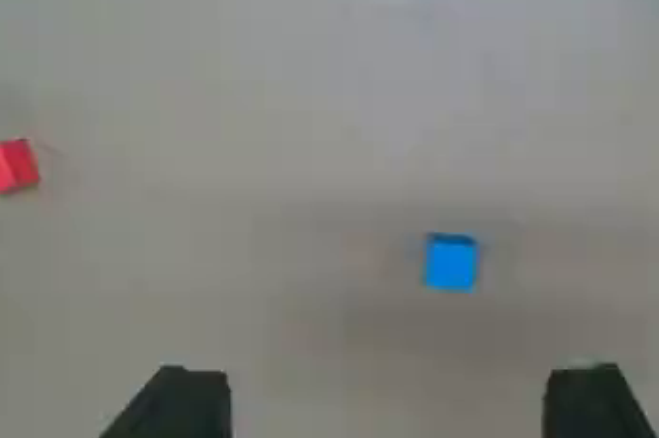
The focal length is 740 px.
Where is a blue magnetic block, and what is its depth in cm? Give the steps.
Location: (448, 254)
Endpoints: (448, 287), (453, 236)
Apparent span = √((453 - 448)² + (287 - 236)²) = 51 px
True span ≈ 4.0 cm
Depth = focal length · true span / apparent span = 740 · 4.0 / 51 = 58.0 cm
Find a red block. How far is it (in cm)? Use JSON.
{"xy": [0, 168], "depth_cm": 55.6}
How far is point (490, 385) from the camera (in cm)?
60.8
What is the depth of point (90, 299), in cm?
60.5
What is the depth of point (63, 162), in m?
0.592
